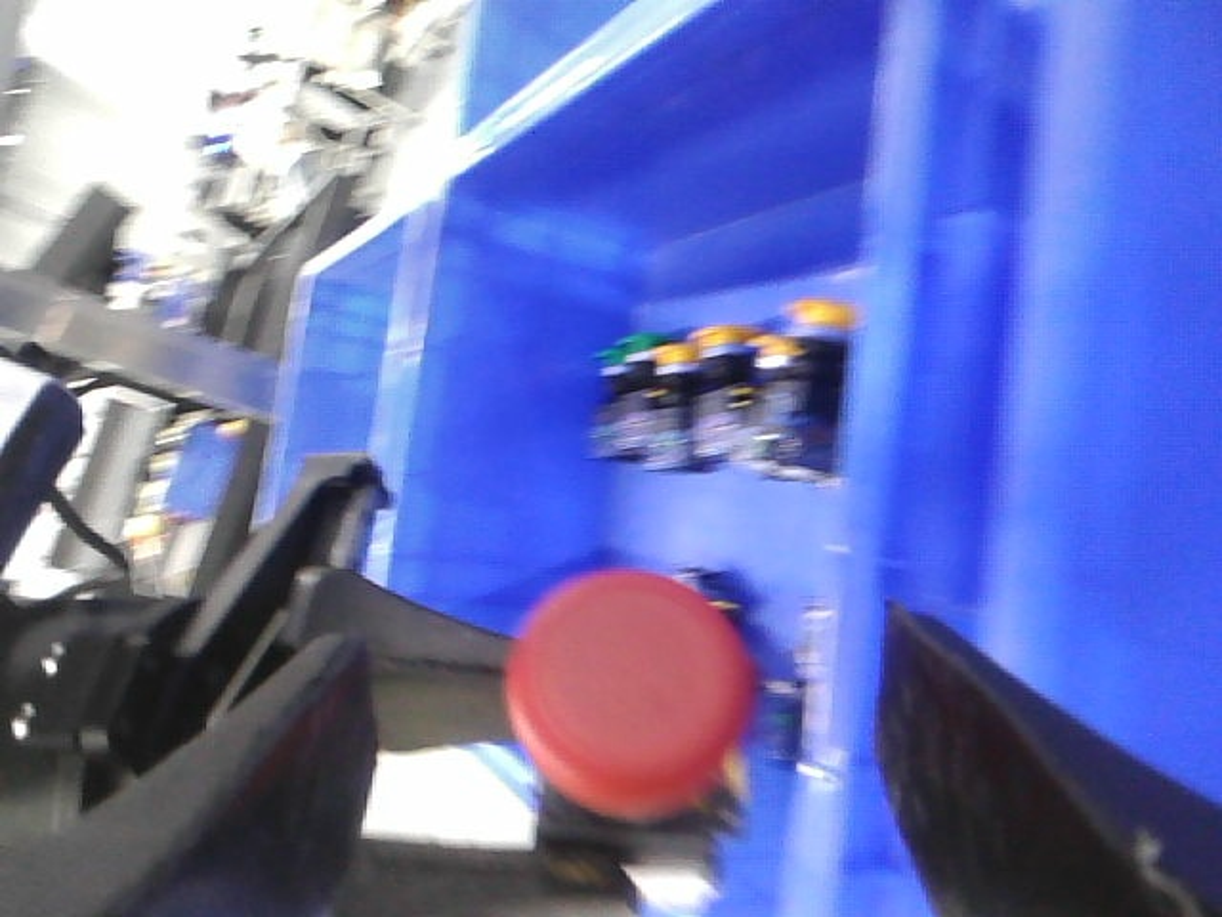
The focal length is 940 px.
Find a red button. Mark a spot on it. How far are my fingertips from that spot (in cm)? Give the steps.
Where the fingertips would meet: at (628, 694), depth ≈ 11.7 cm
Red button: at (631, 677), depth ≈ 14.3 cm
Forward = object depth - fingertip depth = 14.3 - 11.7 = 2.6 cm
Right of the fingertips ≈ 0.1 cm
Down from the fingertips ≈ 0.5 cm
Straight-line distance = √(forward² + right² + down²) = √(2.6² + 0.1² + 0.5²) = 2.6 cm
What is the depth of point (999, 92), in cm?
25.7
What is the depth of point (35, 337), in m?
0.958
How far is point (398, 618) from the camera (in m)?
0.204
